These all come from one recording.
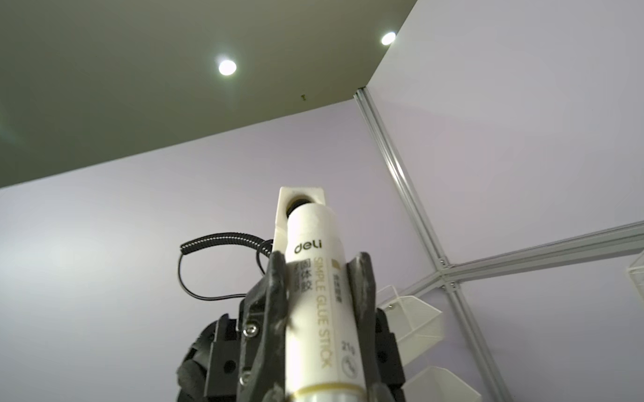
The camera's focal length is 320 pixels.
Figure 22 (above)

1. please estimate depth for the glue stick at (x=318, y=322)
Approx. 3.7 inches.
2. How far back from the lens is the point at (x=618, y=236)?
Approx. 18.8 inches.
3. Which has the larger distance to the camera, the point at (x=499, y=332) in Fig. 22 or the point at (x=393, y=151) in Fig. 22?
The point at (x=393, y=151) in Fig. 22.
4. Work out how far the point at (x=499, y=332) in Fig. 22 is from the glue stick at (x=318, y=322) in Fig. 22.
Approx. 33.3 inches.
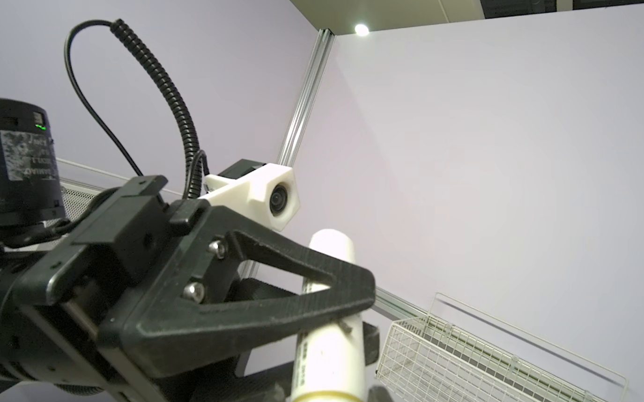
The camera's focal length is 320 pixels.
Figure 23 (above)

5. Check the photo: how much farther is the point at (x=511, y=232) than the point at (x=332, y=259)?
Approx. 15.6 inches.
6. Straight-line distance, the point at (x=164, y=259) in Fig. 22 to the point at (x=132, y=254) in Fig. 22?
Approx. 2.5 inches.
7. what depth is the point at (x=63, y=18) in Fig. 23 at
Approx. 20.6 inches.
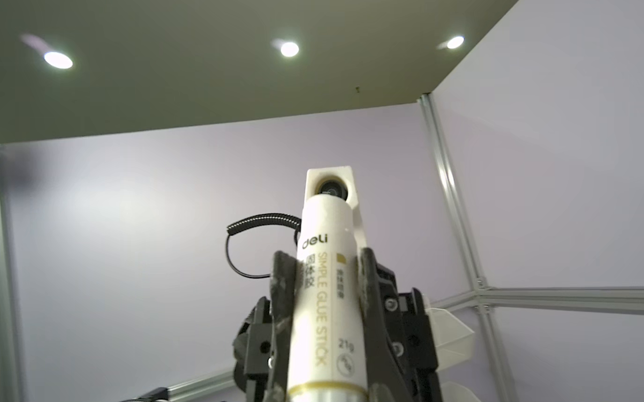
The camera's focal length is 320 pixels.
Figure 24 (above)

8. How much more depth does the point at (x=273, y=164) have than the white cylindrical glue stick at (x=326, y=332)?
Approx. 28.5 inches.
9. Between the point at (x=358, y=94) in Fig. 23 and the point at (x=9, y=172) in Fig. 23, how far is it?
Approx. 29.1 inches.
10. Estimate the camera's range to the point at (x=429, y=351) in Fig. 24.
Approx. 6.4 inches.
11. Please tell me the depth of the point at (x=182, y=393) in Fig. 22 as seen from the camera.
Approx. 9.2 inches.
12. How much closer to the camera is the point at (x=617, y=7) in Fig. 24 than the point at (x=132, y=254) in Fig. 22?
7.1 inches.
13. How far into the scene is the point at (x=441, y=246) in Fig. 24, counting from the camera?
Approx. 34.3 inches.
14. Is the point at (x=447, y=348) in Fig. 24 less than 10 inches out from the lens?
No.
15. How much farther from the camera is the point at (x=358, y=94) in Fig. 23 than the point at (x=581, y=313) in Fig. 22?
9.2 inches.
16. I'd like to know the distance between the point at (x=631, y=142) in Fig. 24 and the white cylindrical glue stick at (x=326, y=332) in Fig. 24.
Approx. 25.5 inches.
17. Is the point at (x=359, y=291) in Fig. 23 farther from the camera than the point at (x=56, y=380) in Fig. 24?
No.
